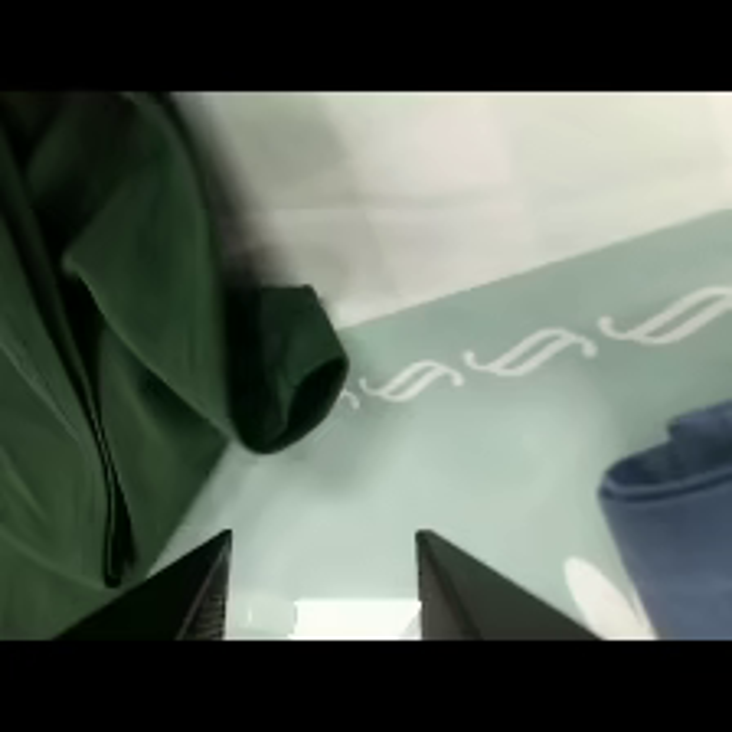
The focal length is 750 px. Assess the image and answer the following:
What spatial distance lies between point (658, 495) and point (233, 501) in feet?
0.521

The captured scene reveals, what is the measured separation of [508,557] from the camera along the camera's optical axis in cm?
22.0

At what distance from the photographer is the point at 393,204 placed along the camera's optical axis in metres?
0.192

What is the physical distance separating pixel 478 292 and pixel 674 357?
0.158ft

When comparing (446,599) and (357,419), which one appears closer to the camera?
(446,599)

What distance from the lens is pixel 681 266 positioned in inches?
6.33

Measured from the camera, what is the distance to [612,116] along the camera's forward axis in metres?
0.156

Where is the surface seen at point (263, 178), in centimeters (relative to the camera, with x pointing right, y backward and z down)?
(-1.5, -21.1, -6.5)

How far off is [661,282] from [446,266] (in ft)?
0.168

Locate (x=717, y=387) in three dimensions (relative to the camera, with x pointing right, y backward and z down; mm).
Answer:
(89, -167, -4)

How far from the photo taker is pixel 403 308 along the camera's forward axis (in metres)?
0.204

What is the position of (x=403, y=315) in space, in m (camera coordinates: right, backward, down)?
(0.023, -0.205, -0.025)

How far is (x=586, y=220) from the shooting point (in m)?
0.168

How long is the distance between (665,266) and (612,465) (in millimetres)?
51

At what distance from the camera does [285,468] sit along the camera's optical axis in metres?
0.260

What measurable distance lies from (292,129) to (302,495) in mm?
122

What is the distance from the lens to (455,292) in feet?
0.635

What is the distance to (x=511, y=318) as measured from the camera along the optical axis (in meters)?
0.188
